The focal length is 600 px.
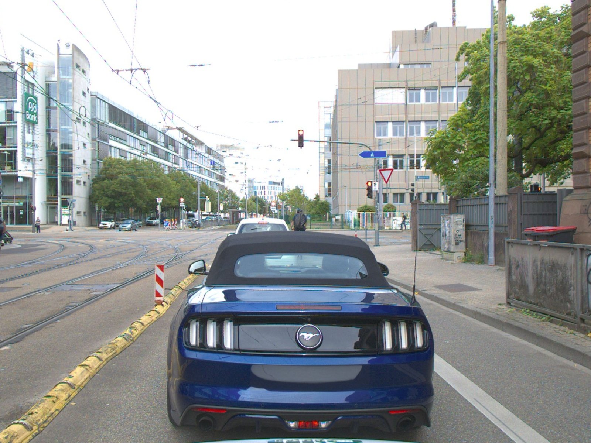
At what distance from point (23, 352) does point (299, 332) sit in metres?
4.61

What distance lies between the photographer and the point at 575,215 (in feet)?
40.9

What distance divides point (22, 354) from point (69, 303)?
398cm

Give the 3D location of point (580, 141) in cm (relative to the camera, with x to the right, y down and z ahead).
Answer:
(590, -159, 1248)

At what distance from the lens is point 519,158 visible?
30.2 meters

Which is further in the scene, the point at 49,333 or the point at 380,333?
the point at 49,333

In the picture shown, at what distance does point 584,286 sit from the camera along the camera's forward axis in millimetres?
7599

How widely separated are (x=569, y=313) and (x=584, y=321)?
0.44m

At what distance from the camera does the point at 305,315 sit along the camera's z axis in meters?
3.58

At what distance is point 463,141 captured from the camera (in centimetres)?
2604

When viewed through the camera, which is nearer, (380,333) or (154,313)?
(380,333)

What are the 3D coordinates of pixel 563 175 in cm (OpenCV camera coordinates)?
(728, -118, 1634)

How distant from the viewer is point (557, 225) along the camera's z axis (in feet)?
40.4

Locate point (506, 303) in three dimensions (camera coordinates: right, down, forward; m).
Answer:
(3.49, 1.30, 9.95)

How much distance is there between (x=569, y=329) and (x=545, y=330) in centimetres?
29

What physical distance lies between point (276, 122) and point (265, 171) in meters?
32.0

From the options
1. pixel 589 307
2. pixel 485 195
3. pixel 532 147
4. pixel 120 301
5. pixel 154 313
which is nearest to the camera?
pixel 589 307

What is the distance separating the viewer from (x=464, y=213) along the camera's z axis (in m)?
18.1

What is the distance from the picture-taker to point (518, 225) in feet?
49.1

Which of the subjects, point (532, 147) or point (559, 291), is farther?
point (532, 147)

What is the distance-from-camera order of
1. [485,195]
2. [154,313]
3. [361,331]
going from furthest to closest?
[485,195], [154,313], [361,331]

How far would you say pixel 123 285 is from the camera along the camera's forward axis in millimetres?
13483

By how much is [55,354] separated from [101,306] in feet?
12.0
